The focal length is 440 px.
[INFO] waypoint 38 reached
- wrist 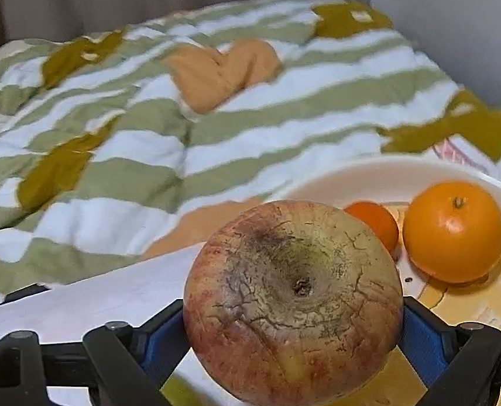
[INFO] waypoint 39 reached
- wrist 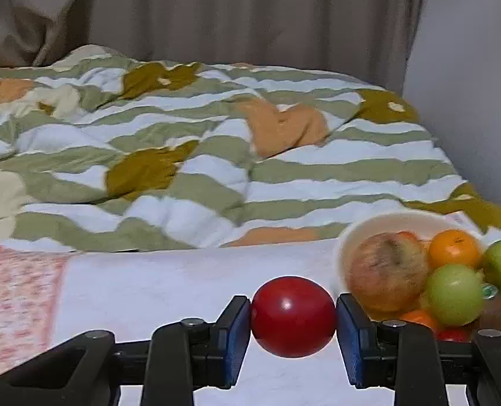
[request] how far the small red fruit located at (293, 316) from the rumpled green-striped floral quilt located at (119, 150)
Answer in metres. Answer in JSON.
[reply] {"answer_m": 0.824}
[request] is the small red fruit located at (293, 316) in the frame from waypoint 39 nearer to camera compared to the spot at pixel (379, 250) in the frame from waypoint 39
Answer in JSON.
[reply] {"answer": true}
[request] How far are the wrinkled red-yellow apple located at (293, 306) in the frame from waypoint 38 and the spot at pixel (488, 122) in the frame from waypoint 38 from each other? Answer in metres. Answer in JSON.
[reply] {"answer_m": 0.454}
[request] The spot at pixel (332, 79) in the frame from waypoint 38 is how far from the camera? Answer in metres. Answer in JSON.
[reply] {"answer_m": 0.741}
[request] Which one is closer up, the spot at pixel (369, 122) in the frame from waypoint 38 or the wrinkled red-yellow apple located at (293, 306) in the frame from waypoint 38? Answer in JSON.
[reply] {"answer": "wrinkled red-yellow apple located at (293, 306) in the frame from waypoint 38"}
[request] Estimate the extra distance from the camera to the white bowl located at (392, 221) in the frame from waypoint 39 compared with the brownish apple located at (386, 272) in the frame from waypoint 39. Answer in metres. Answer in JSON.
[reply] {"answer_m": 0.108}
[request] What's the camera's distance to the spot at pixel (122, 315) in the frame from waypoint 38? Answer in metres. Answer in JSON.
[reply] {"answer_m": 0.251}
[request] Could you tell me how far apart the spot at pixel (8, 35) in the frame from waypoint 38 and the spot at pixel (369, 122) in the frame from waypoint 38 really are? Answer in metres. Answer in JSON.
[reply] {"answer_m": 1.086}
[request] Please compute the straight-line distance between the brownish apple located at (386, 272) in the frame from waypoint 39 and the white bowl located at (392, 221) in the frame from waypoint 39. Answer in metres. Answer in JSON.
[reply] {"answer_m": 0.121}
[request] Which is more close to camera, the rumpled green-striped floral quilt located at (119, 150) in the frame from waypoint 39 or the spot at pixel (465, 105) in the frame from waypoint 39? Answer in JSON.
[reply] {"answer": "rumpled green-striped floral quilt located at (119, 150) in the frame from waypoint 39"}
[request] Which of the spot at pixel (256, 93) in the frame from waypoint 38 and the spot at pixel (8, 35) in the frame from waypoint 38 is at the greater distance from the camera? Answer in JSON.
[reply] {"answer": "spot at pixel (8, 35) in the frame from waypoint 38"}
